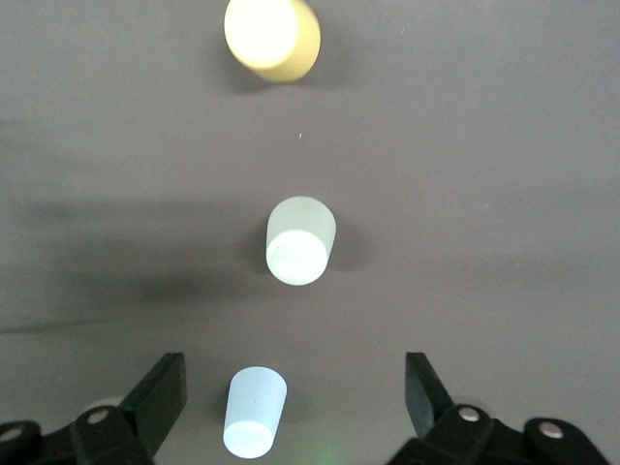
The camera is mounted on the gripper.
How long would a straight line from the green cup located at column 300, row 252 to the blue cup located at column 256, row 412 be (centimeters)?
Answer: 21.7
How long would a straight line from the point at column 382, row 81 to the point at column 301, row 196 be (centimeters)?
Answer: 14.2
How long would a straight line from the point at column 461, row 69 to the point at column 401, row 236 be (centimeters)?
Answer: 18.2
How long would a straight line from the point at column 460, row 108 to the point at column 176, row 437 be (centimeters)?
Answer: 56.9
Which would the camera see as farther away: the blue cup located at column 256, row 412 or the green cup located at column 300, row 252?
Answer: blue cup
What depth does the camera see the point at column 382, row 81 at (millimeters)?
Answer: 370
